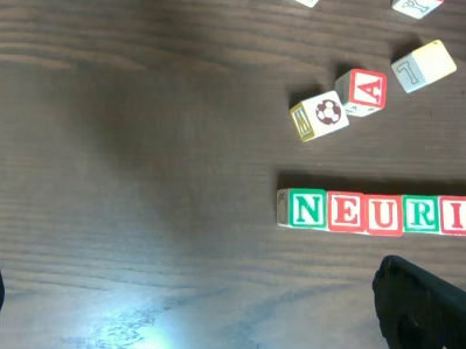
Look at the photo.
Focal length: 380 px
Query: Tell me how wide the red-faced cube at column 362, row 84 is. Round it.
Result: about 0.04 metres
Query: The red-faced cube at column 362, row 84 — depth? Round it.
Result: about 0.30 metres
